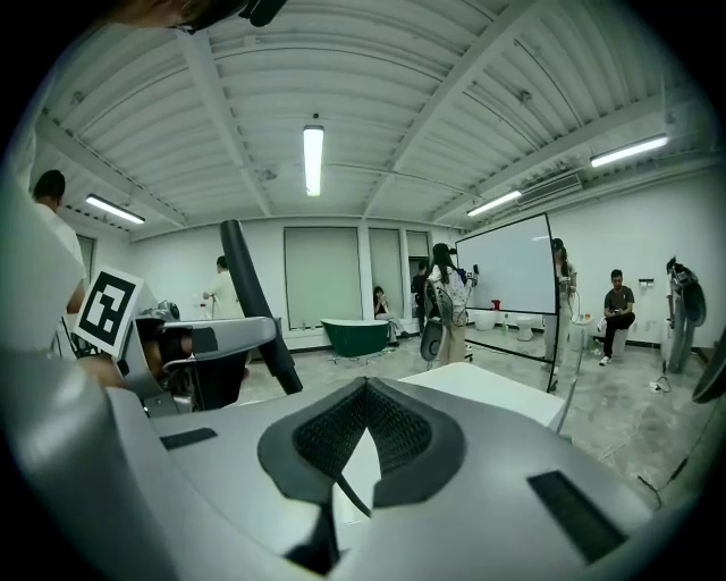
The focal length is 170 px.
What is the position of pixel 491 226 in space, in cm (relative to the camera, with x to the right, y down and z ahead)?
(363.0, -180.1, 406.8)

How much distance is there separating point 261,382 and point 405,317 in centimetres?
370.4

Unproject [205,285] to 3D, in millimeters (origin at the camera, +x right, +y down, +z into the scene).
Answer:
(-4133, -107, 3530)

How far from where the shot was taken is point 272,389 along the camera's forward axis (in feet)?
7.498

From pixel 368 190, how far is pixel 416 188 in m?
1.062

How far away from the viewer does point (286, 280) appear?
4.026m

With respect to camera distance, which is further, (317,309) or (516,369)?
(317,309)

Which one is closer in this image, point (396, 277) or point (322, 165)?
point (322, 165)

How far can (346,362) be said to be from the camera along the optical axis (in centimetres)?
328.9

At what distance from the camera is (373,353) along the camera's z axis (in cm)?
362.2

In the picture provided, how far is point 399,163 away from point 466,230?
366.0 cm

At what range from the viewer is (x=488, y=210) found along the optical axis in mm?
3673

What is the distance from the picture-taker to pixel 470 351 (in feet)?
9.732

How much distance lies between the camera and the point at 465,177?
2880mm

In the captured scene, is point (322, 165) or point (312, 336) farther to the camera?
point (312, 336)

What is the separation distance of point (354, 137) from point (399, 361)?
3.852m

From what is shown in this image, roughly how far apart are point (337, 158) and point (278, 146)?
97.2 centimetres

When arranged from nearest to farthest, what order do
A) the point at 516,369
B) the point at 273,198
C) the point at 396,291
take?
the point at 516,369
the point at 273,198
the point at 396,291

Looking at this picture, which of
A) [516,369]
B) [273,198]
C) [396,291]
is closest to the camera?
[516,369]

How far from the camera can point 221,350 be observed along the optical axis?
119mm

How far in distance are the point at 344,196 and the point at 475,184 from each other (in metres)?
2.994

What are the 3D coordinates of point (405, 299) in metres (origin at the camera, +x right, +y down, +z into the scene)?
(1.128, 0.261, 4.611)

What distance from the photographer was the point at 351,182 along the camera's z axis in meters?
3.120
